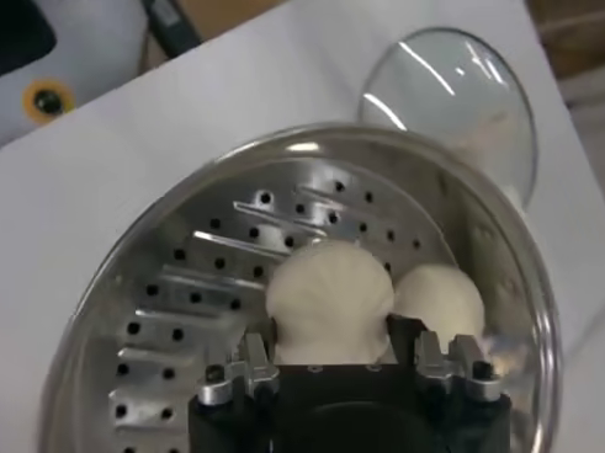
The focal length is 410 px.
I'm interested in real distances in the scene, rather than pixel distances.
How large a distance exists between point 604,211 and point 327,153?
58.2cm

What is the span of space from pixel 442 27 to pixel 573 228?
35.4 cm

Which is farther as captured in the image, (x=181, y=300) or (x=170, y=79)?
(x=170, y=79)

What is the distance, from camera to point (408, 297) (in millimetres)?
282

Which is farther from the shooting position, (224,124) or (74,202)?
(224,124)

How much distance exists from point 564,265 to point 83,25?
100.4 cm

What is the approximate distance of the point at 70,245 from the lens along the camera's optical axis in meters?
0.35

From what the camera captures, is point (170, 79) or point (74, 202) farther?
point (170, 79)

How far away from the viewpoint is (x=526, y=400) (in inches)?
10.81

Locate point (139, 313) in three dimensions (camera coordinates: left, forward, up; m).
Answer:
(0.093, 0.233, -0.050)

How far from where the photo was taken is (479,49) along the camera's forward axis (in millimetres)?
535

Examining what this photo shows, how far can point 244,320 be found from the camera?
25.7 cm

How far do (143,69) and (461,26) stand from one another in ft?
2.37

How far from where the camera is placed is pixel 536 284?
262 mm

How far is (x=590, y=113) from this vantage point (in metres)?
1.16

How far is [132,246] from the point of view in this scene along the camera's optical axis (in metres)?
0.23

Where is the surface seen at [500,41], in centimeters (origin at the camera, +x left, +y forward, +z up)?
(-27.3, 55.0, 25.5)
